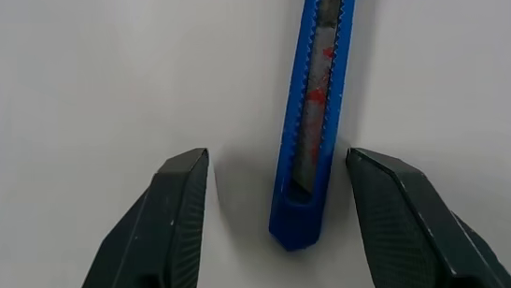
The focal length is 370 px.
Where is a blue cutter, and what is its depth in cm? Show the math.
Location: (313, 111)
Edge pixels: (293, 71), (343, 79)
Size in pixels = √((343 - 293)² + (79 - 71)²) = 51 px
True size ≈ 1.4 cm
Distance from the camera = focal length · true size / size in pixels = 370 · 1.4 / 51 = 10.2 cm
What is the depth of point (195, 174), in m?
0.092
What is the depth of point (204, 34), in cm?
11.8
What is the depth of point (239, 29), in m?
0.116
